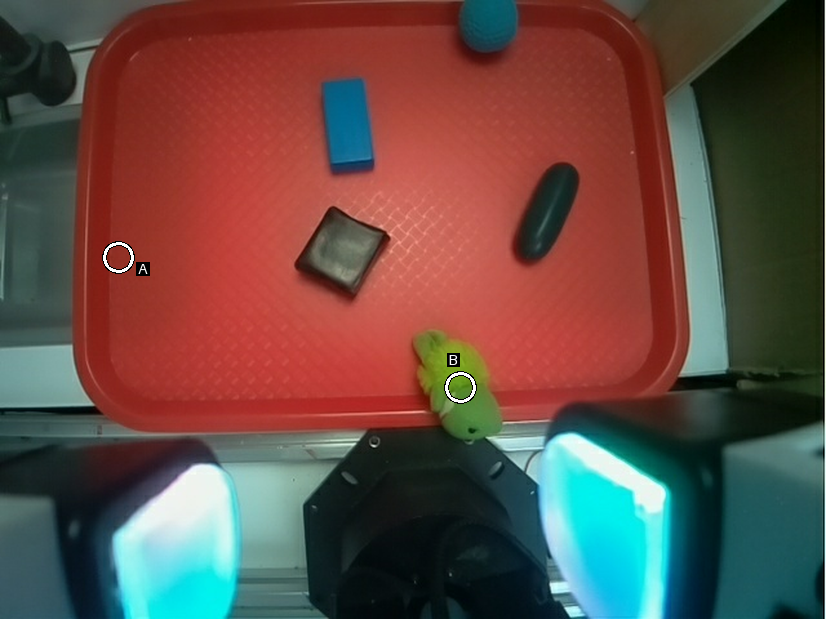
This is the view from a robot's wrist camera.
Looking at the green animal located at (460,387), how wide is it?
Width-wise, the green animal located at (460,387) comes in at 41 mm.
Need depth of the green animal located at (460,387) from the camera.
From the look of it, the green animal located at (460,387) is 252 mm from the camera.
